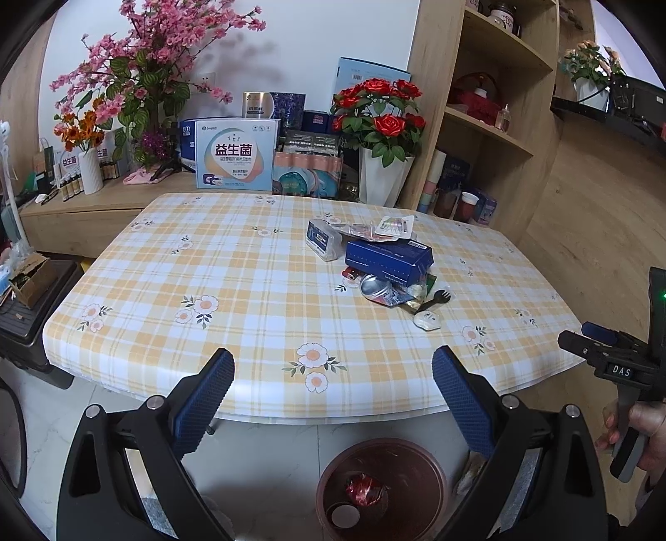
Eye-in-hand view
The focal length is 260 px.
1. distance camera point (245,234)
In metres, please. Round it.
0.50m.
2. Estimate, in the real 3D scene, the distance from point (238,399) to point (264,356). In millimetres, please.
64mm.
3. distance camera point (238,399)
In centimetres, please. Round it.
25cm.
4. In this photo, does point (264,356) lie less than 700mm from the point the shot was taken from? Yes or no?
Yes.
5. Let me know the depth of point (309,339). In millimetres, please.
329mm.
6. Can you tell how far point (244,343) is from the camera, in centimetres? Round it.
31cm.
